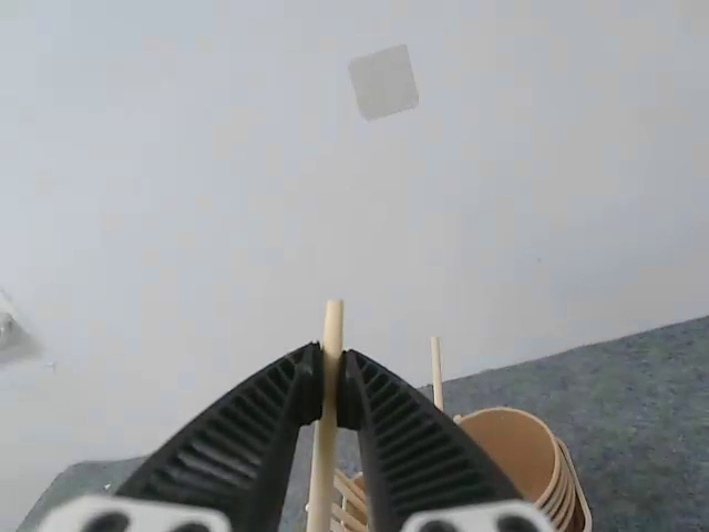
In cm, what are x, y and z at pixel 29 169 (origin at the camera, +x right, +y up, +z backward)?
(-34.7, 10.1, -51.6)

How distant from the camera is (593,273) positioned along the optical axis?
55.4 cm

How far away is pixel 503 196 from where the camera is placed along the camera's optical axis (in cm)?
51.6

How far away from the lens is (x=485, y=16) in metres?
0.447

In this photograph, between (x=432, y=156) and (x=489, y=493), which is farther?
(x=432, y=156)

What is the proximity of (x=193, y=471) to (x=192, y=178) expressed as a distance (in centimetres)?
47.7

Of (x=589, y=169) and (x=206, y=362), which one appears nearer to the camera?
(x=589, y=169)

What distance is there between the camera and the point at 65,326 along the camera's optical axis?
1.998 feet

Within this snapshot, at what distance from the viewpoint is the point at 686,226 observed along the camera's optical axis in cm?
52.6

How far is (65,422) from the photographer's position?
68.6 centimetres

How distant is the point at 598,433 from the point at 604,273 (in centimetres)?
17.5

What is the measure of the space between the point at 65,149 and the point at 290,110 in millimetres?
234

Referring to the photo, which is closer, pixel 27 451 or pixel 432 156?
pixel 432 156

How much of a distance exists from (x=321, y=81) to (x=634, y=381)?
0.429 meters

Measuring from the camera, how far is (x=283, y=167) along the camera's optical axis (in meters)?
0.510

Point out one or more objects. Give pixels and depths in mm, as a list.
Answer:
- plain white wall [165,166]: 513 mm

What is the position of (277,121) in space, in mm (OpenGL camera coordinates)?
(-86, 142, -489)

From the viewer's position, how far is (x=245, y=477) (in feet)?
0.278
